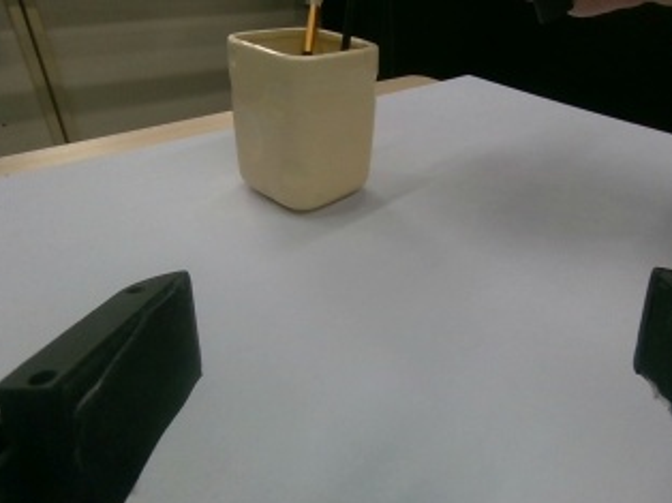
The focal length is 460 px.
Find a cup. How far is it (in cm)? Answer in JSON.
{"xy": [302, 95], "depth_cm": 28.2}
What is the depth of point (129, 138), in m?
0.48
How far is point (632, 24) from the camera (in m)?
0.90
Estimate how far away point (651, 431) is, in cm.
20.5
